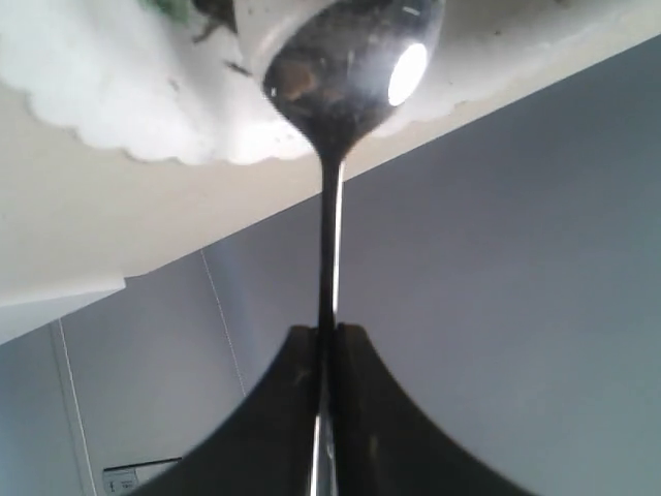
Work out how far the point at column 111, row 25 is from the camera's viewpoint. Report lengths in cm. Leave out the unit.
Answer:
9.1
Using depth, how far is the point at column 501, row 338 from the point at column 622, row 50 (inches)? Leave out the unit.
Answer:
18.9
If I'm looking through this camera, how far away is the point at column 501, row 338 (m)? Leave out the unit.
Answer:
0.794
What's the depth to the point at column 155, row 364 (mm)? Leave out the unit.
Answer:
1186
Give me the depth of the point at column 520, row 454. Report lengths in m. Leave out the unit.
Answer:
0.789
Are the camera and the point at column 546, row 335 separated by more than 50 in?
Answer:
no
